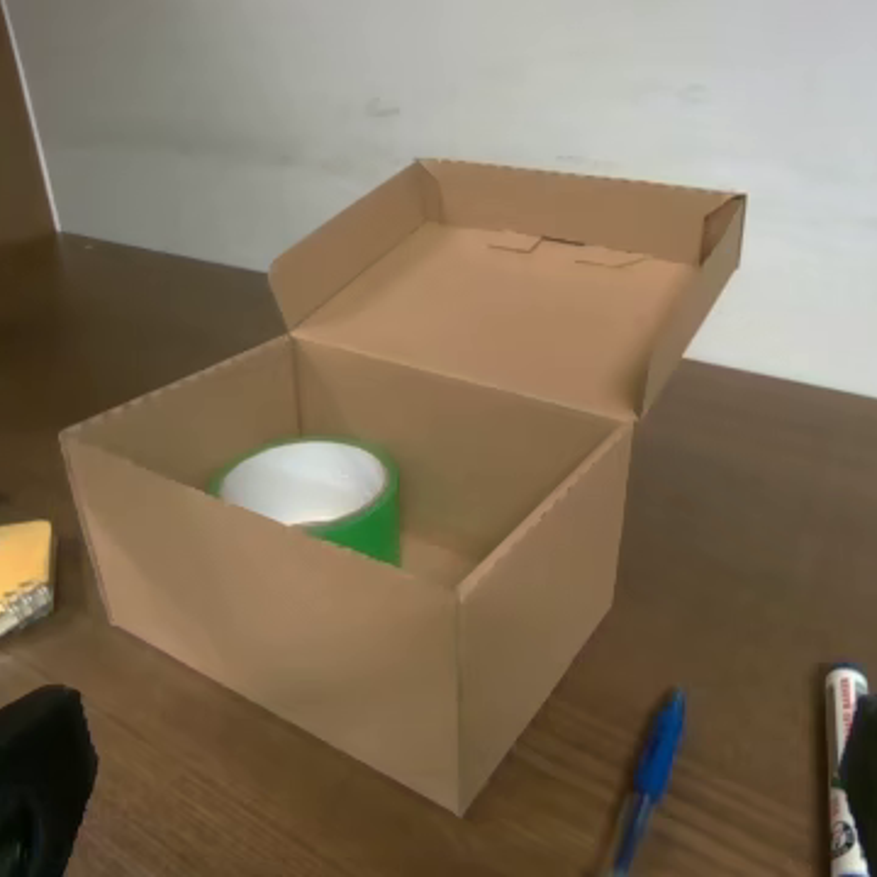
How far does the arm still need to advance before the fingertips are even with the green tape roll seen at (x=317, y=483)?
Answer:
approximately 10.5 in
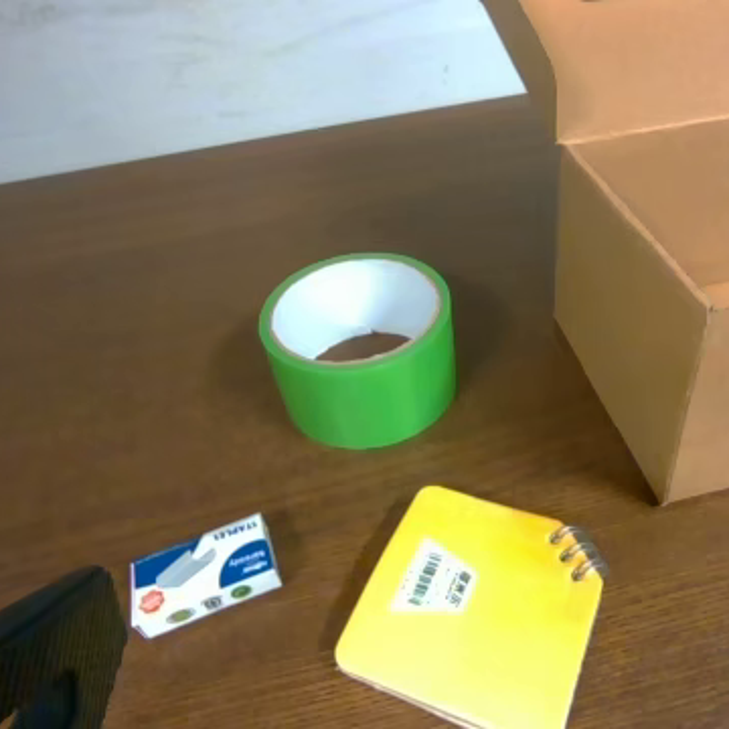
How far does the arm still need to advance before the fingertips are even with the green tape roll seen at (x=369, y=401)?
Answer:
approximately 7.0 in
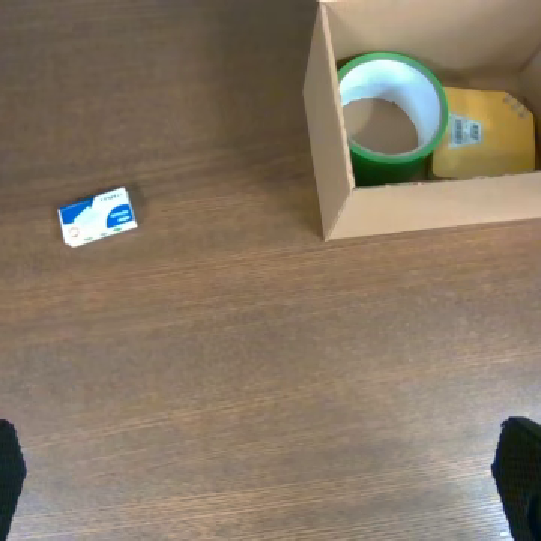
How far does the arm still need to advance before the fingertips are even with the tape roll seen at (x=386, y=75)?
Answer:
approximately 13.0 in
